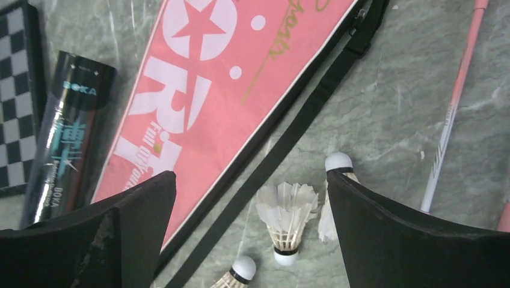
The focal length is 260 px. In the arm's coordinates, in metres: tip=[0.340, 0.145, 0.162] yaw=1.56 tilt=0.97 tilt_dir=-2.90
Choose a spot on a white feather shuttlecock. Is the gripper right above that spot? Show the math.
White feather shuttlecock: at (338, 161)
Spot straight below the gripper: (301, 166)
Error right in the picture ≈ 0.041 m
Error up in the picture ≈ 0.006 m
Picture right, in the arm's axes = (cos(yaw), sin(yaw)) = (cos(1.56), sin(1.56)) = (0.011, 1.000)
Picture up, in the arm's axes = (-sin(yaw), cos(yaw)) = (-1.000, 0.011)
Move = error right × picture right + error up × picture up = 0.041 × (0.011, 1.000) + 0.006 × (-1.000, 0.011) = (-0.006, 0.041) m
Target = tip + move = (0.340, 0.145) + (-0.006, 0.041) = (0.334, 0.186) m
Distance to move = √((-0.006)² + 0.041²) = 0.041 m
Lined up (within 0.02 m)? 0.041 ≥ 0.02, so no
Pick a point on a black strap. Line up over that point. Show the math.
Black strap: at (356, 47)
Spot straight below the gripper: (301, 166)
Error right in the picture ≈ 0.061 m
Error up in the picture ≈ 0.125 m
Picture right, in the arm's axes = (cos(yaw), sin(yaw)) = (cos(1.56), sin(1.56)) = (0.011, 1.000)
Picture up, in the arm's axes = (-sin(yaw), cos(yaw)) = (-1.000, 0.011)
Move = error right × picture right + error up × picture up = 0.061 × (0.011, 1.000) + 0.125 × (-1.000, 0.011) = (-0.124, 0.062) m
Target = tip + move = (0.340, 0.145) + (-0.124, 0.062) = (0.216, 0.207) m
Distance to move = √((-0.124)² + 0.062²) = 0.139 m
Lined up before the move (within 0.02 m)? 0.139 ≥ 0.02, so no
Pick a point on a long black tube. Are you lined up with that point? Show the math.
Long black tube: at (79, 94)
Spot straight below the gripper: (301, 166)
Error right in the picture ≈ -0.273 m
Error up in the picture ≈ 0.091 m
Picture right, in the arm's axes = (cos(yaw), sin(yaw)) = (cos(1.56), sin(1.56)) = (0.011, 1.000)
Picture up, in the arm's axes = (-sin(yaw), cos(yaw)) = (-1.000, 0.011)
Move = error right × picture right + error up × picture up = -0.273 × (0.011, 1.000) + 0.091 × (-1.000, 0.011) = (-0.094, -0.272) m
Target = tip + move = (0.340, 0.145) + (-0.094, -0.272) = (0.246, -0.127) m
Distance to move = √((-0.094)² + (-0.272)²) = 0.288 m
Lined up (within 0.02 m)? 0.288 ≥ 0.02, so no
